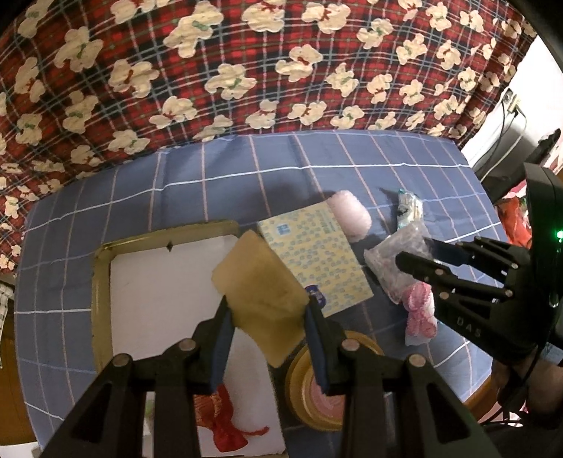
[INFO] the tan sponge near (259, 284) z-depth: 11 centimeters
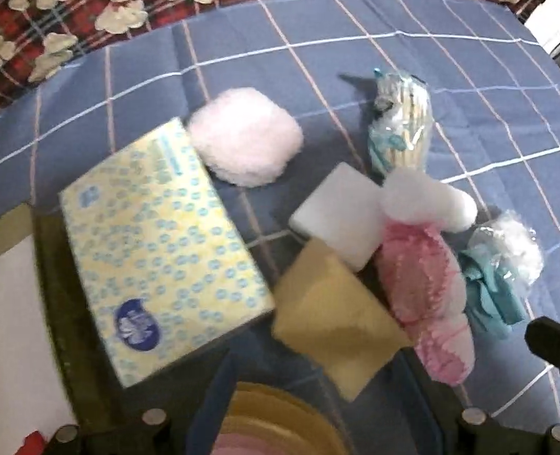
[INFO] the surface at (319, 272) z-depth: 13 centimeters
